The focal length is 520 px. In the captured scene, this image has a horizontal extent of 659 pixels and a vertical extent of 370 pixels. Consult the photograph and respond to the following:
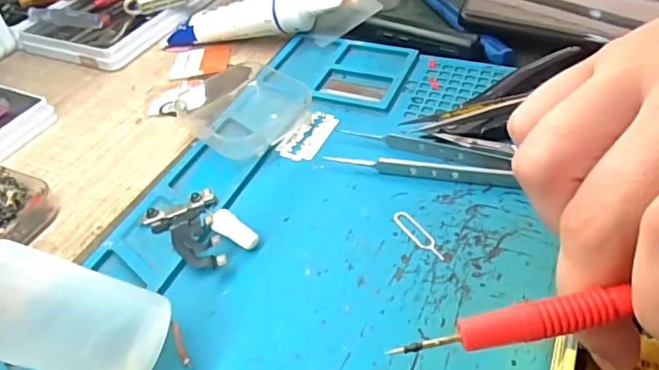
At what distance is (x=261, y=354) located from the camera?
19.7cm

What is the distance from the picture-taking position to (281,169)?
0.902ft

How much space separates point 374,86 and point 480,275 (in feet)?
0.49

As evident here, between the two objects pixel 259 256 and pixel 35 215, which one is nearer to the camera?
pixel 259 256

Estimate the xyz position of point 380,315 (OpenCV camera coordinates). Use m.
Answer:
(0.020, 0.052, 0.206)

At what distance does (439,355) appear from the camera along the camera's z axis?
0.19 metres

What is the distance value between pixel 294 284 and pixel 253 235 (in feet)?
0.10

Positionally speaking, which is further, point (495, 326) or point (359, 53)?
point (359, 53)

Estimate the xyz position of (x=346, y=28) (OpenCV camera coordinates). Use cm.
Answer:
(1.2, -10.8, 36.2)

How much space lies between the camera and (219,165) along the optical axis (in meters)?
0.27

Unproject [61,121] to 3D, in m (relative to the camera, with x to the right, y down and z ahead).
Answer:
(-0.169, -0.040, 0.329)

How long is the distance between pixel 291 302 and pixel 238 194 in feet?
0.23

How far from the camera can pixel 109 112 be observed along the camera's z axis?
0.33 metres

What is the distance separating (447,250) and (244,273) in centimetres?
8.8

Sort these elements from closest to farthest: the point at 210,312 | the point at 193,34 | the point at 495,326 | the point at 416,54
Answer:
the point at 495,326 < the point at 210,312 < the point at 416,54 < the point at 193,34

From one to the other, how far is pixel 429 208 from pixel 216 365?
0.382 feet

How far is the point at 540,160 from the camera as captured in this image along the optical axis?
143 mm

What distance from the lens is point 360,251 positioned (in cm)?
23.0

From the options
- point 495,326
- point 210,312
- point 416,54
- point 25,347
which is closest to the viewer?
point 495,326

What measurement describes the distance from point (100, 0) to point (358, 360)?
37.9cm

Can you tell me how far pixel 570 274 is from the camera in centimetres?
14.1

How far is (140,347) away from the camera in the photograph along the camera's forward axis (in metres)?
0.18

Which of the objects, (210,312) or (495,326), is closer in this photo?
(495,326)
